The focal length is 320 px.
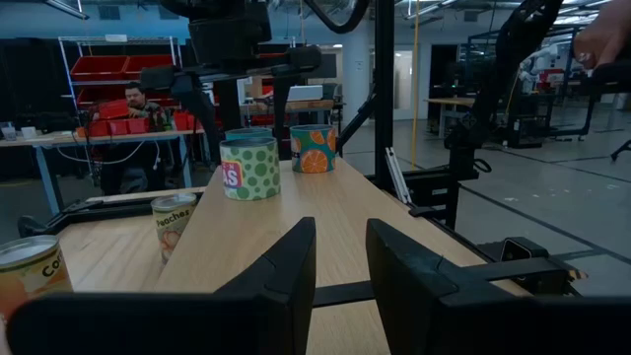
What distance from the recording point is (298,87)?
7.975ft

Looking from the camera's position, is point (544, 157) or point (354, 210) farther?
point (544, 157)

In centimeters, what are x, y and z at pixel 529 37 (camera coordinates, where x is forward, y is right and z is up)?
(65.8, 44.2, 29.7)

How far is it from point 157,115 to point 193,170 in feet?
2.560

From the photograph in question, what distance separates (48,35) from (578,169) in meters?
6.884

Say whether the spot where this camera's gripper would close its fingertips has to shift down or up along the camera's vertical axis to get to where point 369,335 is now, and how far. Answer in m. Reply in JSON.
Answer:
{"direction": "down", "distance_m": 0.055}

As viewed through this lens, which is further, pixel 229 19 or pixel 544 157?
pixel 544 157

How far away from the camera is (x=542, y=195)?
10.625 feet

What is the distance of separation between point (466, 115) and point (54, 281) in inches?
35.45

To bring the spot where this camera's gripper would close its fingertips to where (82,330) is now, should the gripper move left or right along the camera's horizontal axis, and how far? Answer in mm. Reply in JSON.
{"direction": "left", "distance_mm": 36}

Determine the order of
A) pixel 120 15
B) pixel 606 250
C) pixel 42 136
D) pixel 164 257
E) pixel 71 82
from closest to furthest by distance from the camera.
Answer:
1. pixel 164 257
2. pixel 606 250
3. pixel 42 136
4. pixel 71 82
5. pixel 120 15

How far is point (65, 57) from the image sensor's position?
3542 millimetres

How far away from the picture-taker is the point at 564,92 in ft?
16.999

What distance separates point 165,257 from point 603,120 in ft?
24.331

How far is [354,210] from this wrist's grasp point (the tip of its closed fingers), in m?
0.196

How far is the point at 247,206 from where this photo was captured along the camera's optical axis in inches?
12.82

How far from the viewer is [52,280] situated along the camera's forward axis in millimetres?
365

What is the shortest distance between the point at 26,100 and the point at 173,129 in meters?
1.999

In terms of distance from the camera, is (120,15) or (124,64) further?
(120,15)

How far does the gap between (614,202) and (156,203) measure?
396.0cm

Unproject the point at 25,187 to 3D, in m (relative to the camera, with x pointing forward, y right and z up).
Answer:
(3.883, -3.599, -0.087)

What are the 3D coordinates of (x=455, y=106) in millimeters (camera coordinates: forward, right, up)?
(5982, 2582, 1407)

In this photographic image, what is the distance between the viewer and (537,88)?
5.268 m

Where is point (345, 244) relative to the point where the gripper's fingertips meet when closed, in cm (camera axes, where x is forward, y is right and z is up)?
(13.0, 1.1, -2.8)

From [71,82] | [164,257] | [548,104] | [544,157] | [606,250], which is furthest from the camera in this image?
[548,104]

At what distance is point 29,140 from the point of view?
2607 millimetres

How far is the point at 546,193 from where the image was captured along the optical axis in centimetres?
329.8
